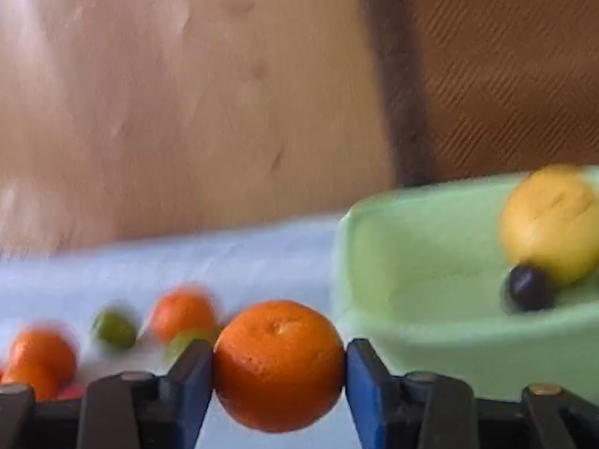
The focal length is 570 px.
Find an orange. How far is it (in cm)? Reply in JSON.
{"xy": [279, 360], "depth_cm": 13.4}
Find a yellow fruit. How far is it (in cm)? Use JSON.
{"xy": [556, 222], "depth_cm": 26.1}
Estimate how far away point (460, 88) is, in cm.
41.6
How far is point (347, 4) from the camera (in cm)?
42.8
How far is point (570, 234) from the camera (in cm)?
25.7
